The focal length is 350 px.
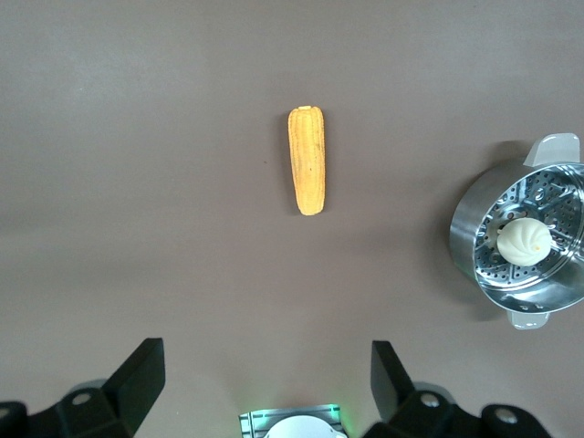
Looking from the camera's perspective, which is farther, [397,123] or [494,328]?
[494,328]

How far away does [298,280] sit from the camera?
597 millimetres

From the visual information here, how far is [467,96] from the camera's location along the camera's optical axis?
522 millimetres

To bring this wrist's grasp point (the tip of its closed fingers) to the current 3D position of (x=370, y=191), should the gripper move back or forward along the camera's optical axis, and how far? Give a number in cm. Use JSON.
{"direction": "forward", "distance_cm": 39.4}

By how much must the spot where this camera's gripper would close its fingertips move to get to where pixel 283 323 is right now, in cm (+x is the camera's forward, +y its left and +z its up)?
(45.6, 0.8, -12.1)

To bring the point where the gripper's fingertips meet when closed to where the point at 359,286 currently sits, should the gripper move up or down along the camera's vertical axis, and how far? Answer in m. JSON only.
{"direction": "down", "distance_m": 0.053}

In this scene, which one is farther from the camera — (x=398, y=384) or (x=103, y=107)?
(x=103, y=107)

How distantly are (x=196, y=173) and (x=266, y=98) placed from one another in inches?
6.04

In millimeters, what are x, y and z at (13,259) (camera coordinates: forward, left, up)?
(558, 448, -63)

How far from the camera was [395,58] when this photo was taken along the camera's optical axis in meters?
0.501

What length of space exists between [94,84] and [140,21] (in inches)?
4.26

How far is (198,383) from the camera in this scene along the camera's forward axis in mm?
648

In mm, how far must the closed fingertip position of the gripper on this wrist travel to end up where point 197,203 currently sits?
417

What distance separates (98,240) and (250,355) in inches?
12.76

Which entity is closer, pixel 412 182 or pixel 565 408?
pixel 412 182

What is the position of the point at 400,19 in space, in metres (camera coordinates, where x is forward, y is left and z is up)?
(0.486, -0.147, 0.279)

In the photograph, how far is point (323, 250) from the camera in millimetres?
583

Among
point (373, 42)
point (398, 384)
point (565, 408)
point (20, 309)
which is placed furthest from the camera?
point (565, 408)

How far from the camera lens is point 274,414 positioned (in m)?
0.679

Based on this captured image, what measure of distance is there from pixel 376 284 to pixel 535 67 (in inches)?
16.09

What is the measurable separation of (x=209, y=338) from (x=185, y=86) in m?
0.418

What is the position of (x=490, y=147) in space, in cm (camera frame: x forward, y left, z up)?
(54.8, -30.6, 11.4)

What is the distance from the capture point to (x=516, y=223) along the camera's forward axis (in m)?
0.572

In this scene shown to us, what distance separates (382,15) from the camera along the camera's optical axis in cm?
48.3

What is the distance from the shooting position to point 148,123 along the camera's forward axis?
508 mm

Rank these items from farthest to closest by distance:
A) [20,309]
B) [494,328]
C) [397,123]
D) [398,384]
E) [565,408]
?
[565,408], [494,328], [20,309], [397,123], [398,384]

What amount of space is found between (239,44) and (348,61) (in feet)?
0.504
